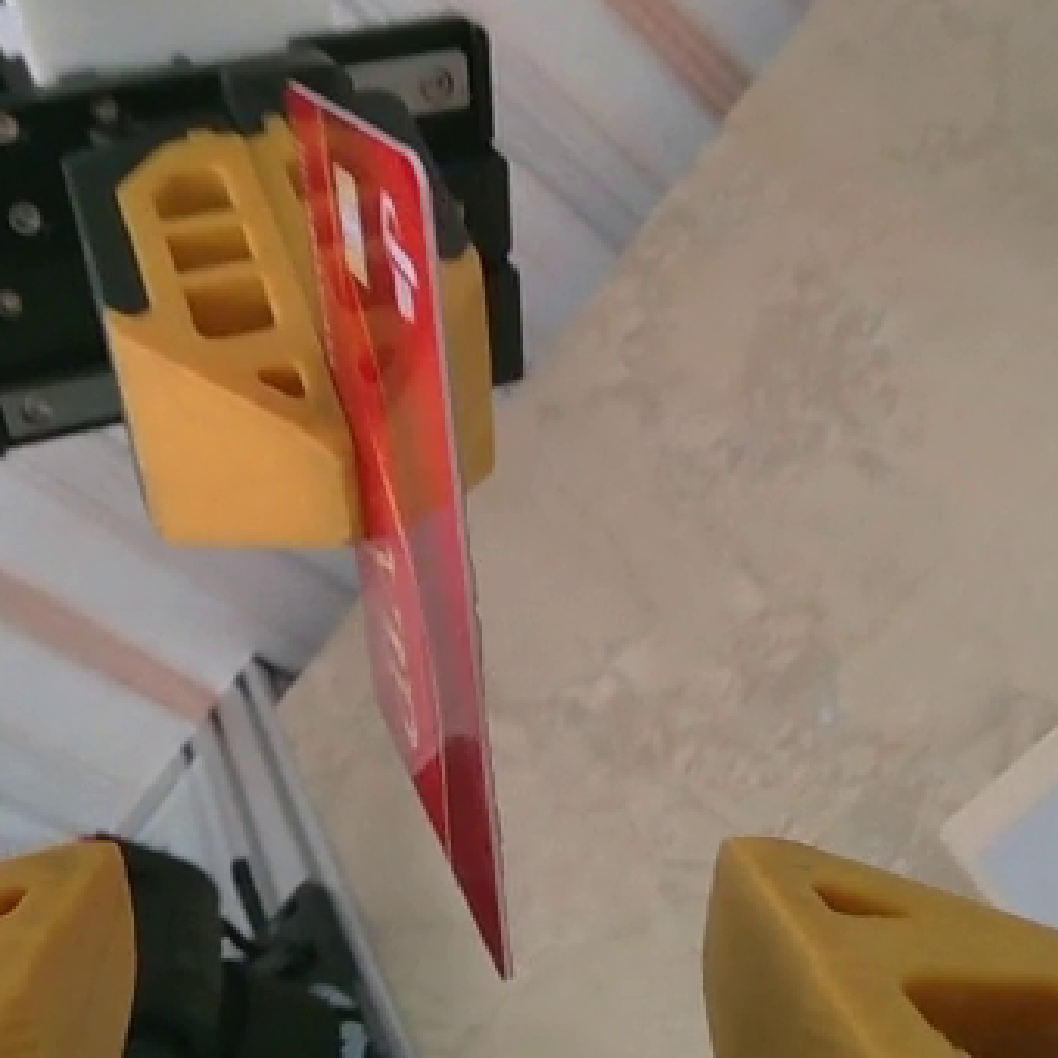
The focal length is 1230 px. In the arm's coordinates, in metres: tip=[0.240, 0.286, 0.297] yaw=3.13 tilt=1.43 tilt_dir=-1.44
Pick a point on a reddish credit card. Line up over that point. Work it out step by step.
Reddish credit card: pixel (368, 182)
Spot straight below the gripper: right of the image
Gap right in the image ≈ 0.020 m, ignoring height (the point only appears left of the landing spot because of the viewpoint)
Gap up in the image ≈ 0.055 m
Image right, in the arm's axes = (cos(yaw), sin(yaw)) = (cos(3.13), sin(3.13)) = (-1.000, 0.012)
Image up, in the arm's axes = (-sin(yaw), cos(yaw)) = (-0.012, -1.000)
Move = gap right × image right + gap up × image up = 0.020 × (-1.000, 0.012) + 0.055 × (-0.012, -1.000) = (-0.021, -0.055) m
Goal = tip + move = (0.240, 0.286) + (-0.021, -0.055) = (0.219, 0.231) m
Distance to move = √((-0.021)² + (-0.055)²) = 0.059 m
Lined up already (within 0.02 m)? 0.059 ≥ 0.02, so no
